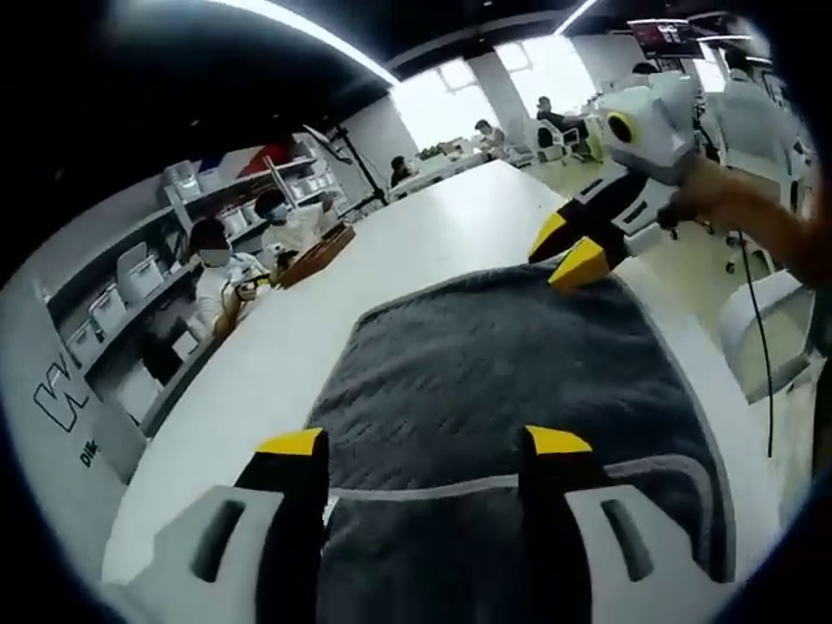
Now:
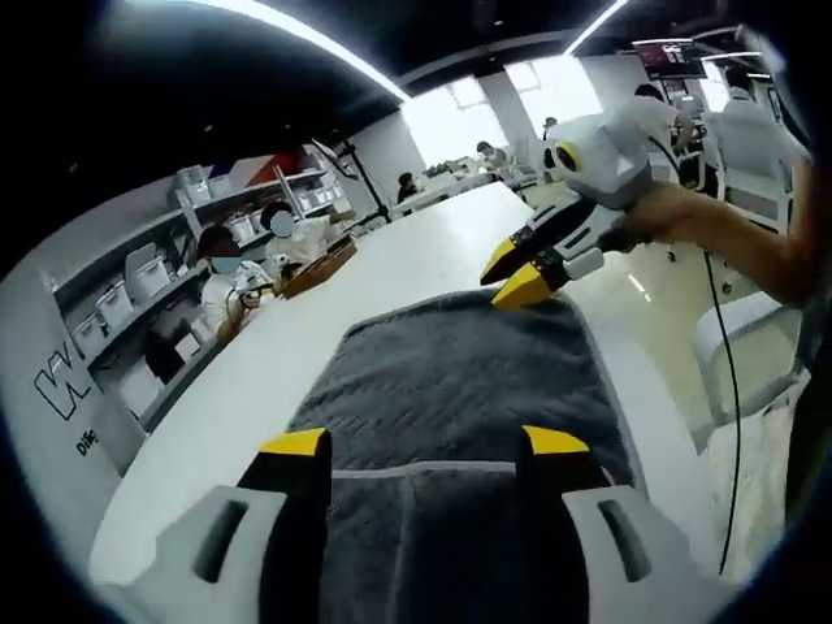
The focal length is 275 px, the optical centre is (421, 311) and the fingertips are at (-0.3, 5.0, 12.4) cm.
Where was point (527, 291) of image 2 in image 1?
[584, 269]
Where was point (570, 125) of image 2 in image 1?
[623, 96]
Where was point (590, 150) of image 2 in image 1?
[647, 121]
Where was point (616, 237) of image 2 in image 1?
[670, 212]
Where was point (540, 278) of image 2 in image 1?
[602, 254]
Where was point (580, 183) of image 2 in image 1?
[633, 157]
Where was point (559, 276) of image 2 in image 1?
[619, 252]
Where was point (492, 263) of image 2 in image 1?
[540, 239]
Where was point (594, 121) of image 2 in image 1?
[646, 93]
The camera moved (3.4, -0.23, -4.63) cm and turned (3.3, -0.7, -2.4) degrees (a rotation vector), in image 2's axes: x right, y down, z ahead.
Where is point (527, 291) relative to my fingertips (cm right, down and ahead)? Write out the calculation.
Match in image 1: (584, 269)
Lens distortion: too large to triangulate
Depth ≈ 21.2 cm
Right of the camera ≈ 8.6 cm
Down from the camera ≈ -1.6 cm
Offset = (right, down, depth) - fingertips = (8.6, -1.6, 21.2) - (-0.3, 5.0, 12.4) = (8.9, -6.6, 8.8) cm
Between the fingers? no
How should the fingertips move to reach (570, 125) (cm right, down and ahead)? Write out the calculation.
Match in image 1: (623, 96)
Lens distortion: too large to triangulate
Depth ≈ 15.7 cm
Right of the camera ≈ 11.9 cm
Down from the camera ≈ -14.8 cm
Offset = (right, down, depth) - fingertips = (11.9, -14.8, 15.7) - (-0.3, 5.0, 12.4) = (12.2, -19.8, 3.3) cm
Between the fingers? no
